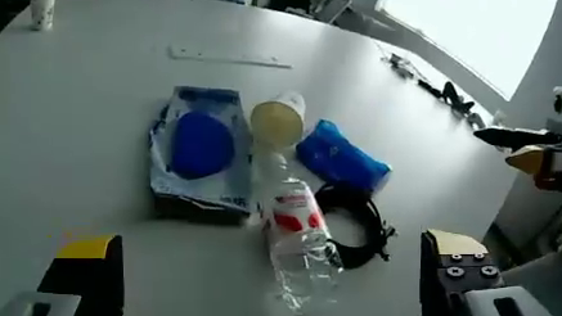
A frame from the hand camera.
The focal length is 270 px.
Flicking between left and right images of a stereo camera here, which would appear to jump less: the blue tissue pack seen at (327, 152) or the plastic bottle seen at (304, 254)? The blue tissue pack.
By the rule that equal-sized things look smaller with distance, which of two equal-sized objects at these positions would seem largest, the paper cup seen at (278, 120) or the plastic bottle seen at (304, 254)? The plastic bottle.
